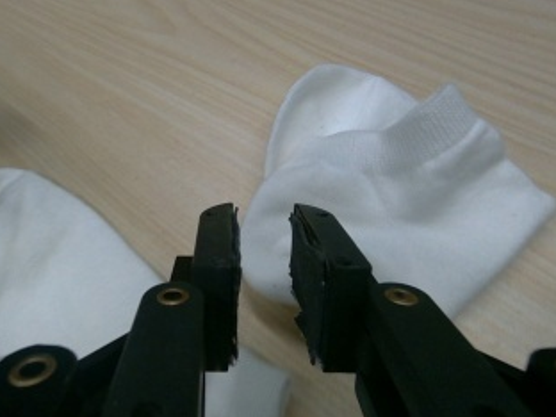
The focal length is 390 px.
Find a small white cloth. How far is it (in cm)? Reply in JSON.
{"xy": [391, 161], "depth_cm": 13.3}
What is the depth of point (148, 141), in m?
0.17
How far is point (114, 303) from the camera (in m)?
0.14
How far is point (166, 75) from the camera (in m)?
0.19
